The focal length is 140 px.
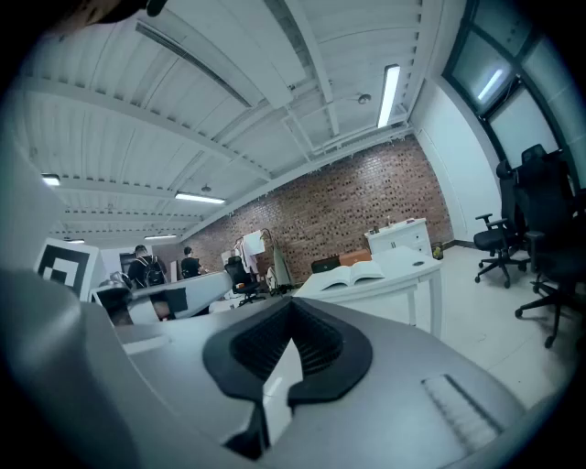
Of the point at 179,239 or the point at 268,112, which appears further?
the point at 179,239

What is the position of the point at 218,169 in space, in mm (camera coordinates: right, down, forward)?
(-1515, -1222, 2445)

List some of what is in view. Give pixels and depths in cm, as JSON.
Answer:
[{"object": "book", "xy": [356, 272], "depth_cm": 68.7}, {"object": "table", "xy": [407, 274], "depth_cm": 50.9}]

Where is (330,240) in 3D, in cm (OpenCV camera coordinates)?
(74.2, 20.0, 276.5)

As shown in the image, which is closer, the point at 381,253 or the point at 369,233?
the point at 381,253

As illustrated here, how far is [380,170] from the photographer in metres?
2.336

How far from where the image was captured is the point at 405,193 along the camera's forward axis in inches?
85.35

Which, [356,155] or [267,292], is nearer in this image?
[356,155]

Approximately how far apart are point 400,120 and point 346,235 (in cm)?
251.9

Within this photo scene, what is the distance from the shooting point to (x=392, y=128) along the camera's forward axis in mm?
2121

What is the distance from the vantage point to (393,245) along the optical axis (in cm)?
192.4

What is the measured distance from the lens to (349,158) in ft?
8.409

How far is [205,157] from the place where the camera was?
1.971m

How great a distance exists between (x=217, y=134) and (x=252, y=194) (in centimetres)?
190.2

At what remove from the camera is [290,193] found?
308.7 cm

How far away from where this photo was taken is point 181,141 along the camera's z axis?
4.506 ft

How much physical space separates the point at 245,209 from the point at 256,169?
48.04 inches

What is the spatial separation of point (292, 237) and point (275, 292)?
1268 mm
